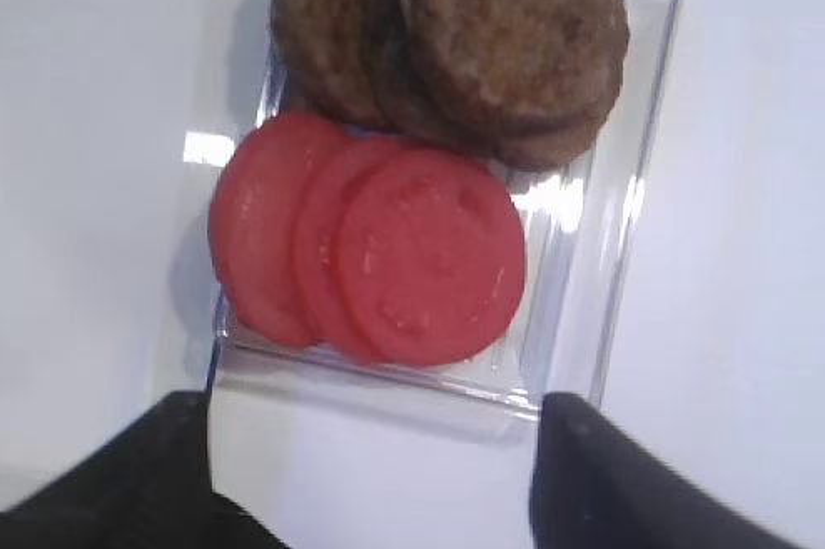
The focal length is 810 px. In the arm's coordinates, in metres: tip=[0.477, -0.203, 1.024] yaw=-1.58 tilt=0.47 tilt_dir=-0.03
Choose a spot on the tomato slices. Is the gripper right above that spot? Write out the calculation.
Tomato slices: pixel (368, 254)
Spot straight below the gripper: (364, 394)
Gap right in the picture ≈ 0.001 m
Gap up in the picture ≈ 0.049 m
Picture right, in the arm's axes = (cos(yaw), sin(yaw)) = (cos(-1.58), sin(-1.58)) = (-0.009, -1.000)
Picture up, in the arm's axes = (-sin(yaw), cos(yaw)) = (1.000, -0.009)
Move = gap right · picture right + gap up · picture up = 0.001 · (-0.009, -1.000) + 0.049 · (1.000, -0.009) = (0.049, -0.001) m
Target = tip + move = (0.477, -0.203) + (0.049, -0.001) = (0.526, -0.204) m
Distance to move = √(0.049² + (-0.001)²) = 0.049 m
Lined up (within 0.02 m)? 0.049 ≥ 0.02, so no
